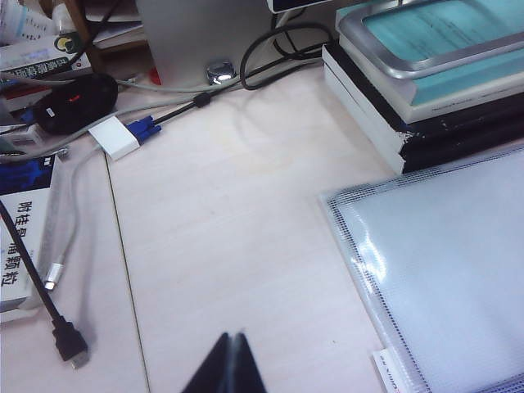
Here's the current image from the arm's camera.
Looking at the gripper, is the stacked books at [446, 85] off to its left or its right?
Should be right.
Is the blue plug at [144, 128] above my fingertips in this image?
Yes.
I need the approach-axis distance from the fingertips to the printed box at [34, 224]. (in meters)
0.257 meters or so.
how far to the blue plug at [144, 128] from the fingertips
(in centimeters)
Something like 43.6 centimeters.
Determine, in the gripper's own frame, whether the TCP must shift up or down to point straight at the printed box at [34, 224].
It's down.
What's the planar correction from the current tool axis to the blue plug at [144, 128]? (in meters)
Go 0.156 meters left and 0.077 meters down.
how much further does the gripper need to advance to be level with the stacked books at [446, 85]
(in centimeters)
Estimated 34.9 centimeters.
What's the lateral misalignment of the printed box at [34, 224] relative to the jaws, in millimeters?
Should be 235 millimeters left.
